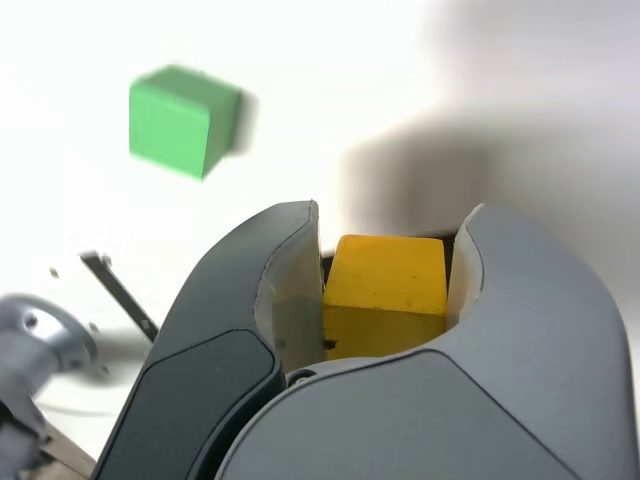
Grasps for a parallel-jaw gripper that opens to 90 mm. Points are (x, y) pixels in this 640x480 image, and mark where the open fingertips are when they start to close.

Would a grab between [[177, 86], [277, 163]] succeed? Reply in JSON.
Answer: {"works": false, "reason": "finger_hits_object"}

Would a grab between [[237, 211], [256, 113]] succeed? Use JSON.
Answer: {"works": false, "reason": "slips"}

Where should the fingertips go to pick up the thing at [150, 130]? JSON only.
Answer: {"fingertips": [[126, 95], [264, 138]]}

